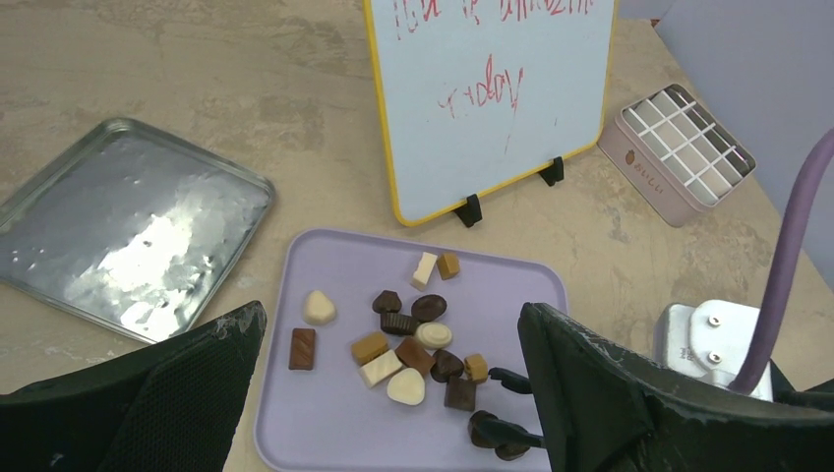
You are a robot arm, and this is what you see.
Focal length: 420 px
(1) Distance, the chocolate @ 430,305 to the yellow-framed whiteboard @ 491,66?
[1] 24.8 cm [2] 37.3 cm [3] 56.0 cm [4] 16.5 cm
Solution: [1] 24.8 cm
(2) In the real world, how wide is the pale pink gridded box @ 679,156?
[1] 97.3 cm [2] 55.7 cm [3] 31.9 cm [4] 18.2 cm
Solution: [4] 18.2 cm
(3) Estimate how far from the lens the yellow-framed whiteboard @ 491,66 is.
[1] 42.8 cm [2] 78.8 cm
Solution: [1] 42.8 cm
